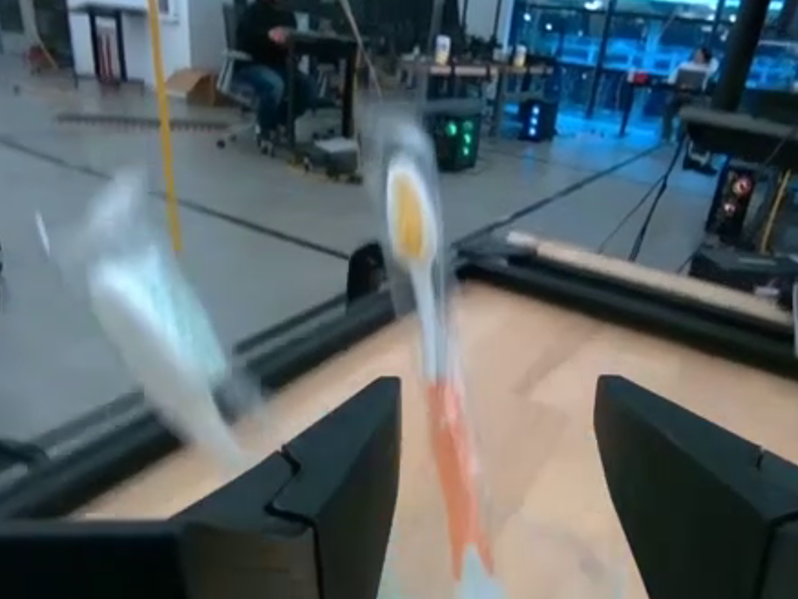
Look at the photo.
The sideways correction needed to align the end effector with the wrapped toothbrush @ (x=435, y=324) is 0.012 m left.
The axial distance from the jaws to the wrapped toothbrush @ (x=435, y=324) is 0.066 m.
